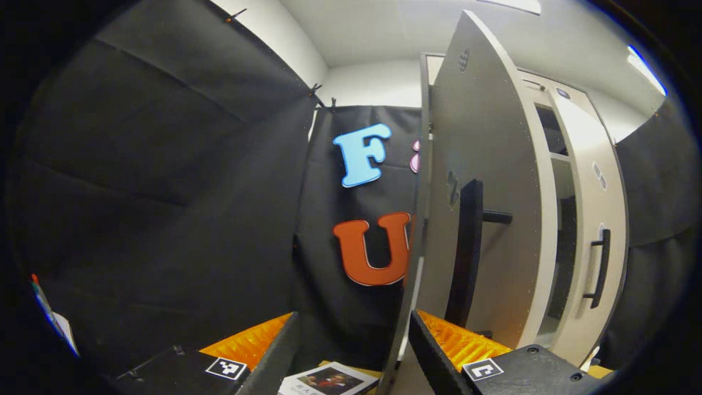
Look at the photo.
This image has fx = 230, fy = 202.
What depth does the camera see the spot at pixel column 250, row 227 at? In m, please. 0.69 meters
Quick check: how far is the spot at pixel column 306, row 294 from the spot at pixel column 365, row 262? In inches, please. 11 inches
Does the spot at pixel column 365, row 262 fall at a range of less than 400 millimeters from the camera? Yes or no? no
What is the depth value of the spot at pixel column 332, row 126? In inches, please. 43 inches
